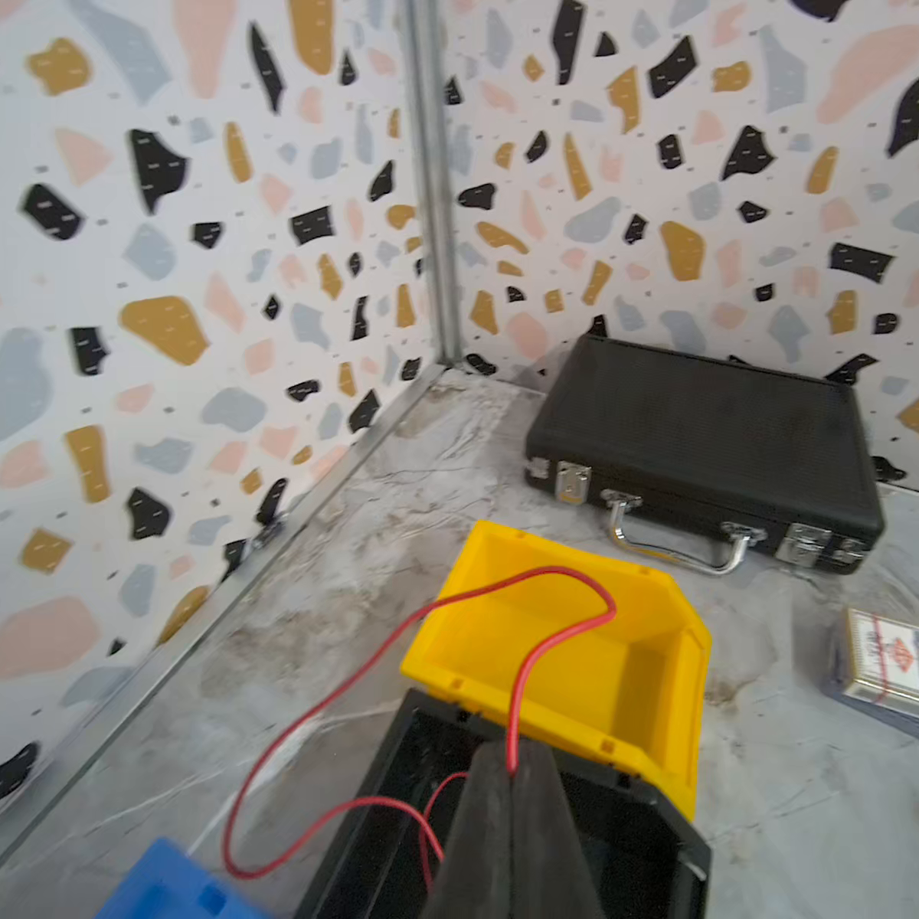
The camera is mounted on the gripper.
<question>Can u tell how long the black case @ x=727, y=442 is</question>
<answer>28.8 centimetres</answer>
<question>Range to the yellow bin @ x=615, y=691?</question>
<answer>36.6 centimetres</answer>
<question>Range to the blue bin @ x=165, y=888?</question>
<answer>20.0 centimetres</answer>
